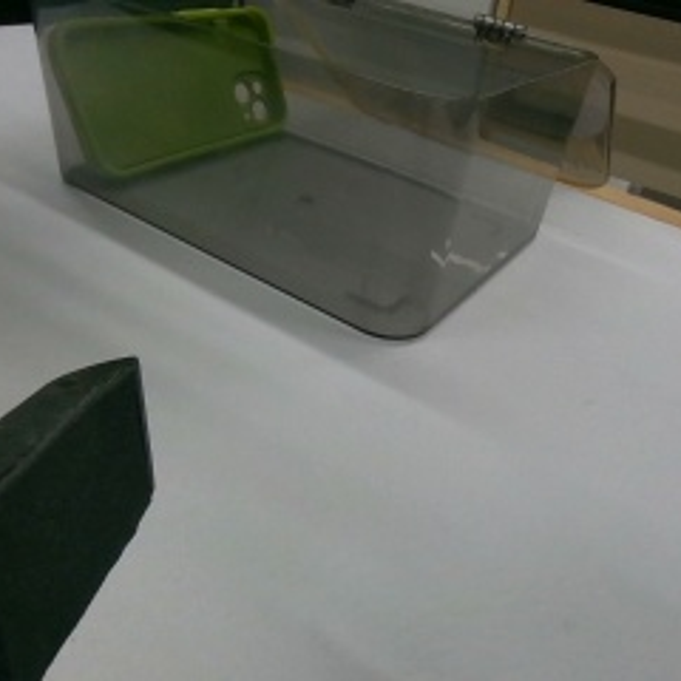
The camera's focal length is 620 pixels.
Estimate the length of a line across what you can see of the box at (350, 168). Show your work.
Actual size ≈ 34.0 cm
Edge pixels: (63, 168), (605, 168)
Size in pixels = 605 - 63 = 542 px
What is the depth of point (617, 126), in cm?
135.9
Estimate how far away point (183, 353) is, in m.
0.227
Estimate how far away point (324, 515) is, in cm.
17.9
